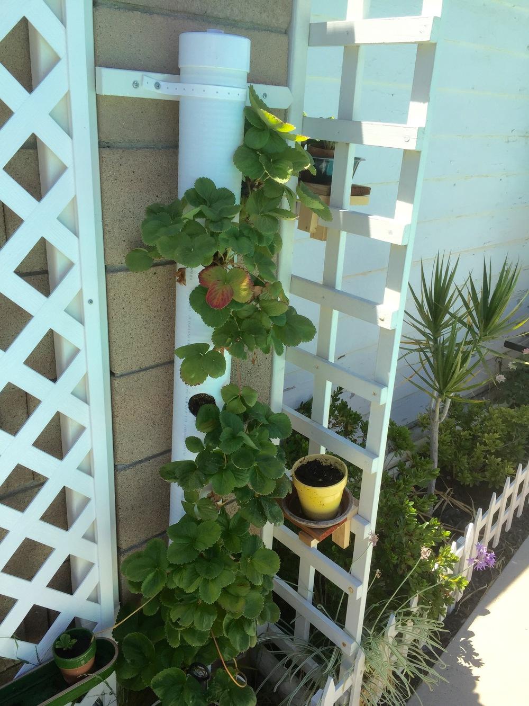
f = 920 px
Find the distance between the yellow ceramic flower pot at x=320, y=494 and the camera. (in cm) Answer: 194.9 centimeters
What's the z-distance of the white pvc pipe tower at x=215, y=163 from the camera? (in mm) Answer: 1614 millimeters
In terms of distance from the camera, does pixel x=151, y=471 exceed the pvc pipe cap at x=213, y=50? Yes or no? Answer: Yes
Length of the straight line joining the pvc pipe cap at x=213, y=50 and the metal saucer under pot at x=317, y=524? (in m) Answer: 0.984 meters
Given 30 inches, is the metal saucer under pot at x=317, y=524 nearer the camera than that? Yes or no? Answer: No
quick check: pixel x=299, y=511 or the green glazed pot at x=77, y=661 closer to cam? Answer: The green glazed pot at x=77, y=661
